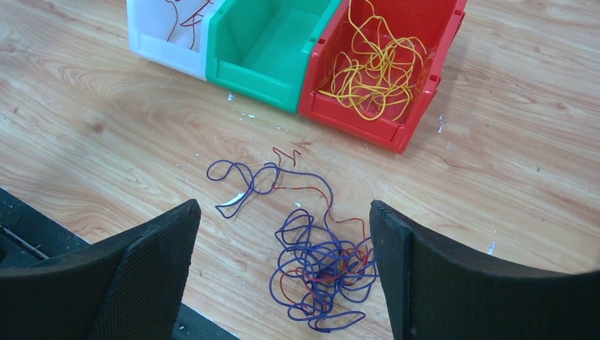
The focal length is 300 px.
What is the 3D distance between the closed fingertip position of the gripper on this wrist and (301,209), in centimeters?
15.3

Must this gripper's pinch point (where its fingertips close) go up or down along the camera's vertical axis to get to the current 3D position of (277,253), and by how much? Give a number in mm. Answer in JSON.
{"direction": "down", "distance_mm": 65}

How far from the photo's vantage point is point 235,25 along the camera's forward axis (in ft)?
1.169

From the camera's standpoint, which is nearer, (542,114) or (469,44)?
(542,114)

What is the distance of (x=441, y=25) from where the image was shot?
1.137ft

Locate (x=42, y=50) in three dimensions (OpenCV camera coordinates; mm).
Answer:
(-380, -175, 448)

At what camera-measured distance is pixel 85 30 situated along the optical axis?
1.501 feet

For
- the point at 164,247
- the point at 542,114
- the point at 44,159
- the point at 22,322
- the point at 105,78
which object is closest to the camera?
the point at 22,322

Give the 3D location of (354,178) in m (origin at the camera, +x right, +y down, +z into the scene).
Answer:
(0.061, 0.011, 0.328)

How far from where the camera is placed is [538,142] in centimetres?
32.6

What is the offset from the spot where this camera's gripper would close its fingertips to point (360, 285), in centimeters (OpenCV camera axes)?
(6.5, 9.0, 13.6)

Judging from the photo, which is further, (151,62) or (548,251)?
(151,62)

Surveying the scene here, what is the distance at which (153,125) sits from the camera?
14.87 inches

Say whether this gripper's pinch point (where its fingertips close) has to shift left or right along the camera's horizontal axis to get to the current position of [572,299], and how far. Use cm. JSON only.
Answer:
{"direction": "right", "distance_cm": 4.6}

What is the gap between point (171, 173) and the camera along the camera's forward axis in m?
0.350

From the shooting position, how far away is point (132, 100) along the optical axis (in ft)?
1.300

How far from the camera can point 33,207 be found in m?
0.349

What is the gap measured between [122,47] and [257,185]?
303 mm

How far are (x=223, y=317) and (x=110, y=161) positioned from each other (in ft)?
0.752

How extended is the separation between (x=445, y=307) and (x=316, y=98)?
0.873ft

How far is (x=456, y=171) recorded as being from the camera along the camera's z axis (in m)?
0.321

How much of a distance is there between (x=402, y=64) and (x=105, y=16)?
1.475ft

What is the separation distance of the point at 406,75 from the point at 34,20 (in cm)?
56.9

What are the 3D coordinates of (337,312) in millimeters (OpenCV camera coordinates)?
(37, 132, 279)

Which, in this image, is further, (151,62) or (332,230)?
(151,62)

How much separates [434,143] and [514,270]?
296 millimetres

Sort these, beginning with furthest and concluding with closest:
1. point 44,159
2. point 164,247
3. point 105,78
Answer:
point 105,78 > point 44,159 > point 164,247
